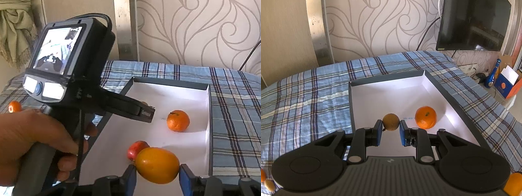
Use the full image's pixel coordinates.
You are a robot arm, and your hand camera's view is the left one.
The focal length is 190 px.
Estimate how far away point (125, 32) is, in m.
0.55
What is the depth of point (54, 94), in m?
0.13
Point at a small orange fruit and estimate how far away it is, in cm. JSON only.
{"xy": [14, 106], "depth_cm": 36.5}
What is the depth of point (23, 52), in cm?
53.7
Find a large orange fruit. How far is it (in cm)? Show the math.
Location: (157, 165)
Edge pixels: (150, 181), (163, 148)
Span in the image = sqrt((163 - 150)^2 + (181 - 148)^2) = 35 px
Real span ≈ 2.7 cm
Distance from the camera = focal length * real span / span in the image = 190 * 2.7 / 35 = 14.7 cm
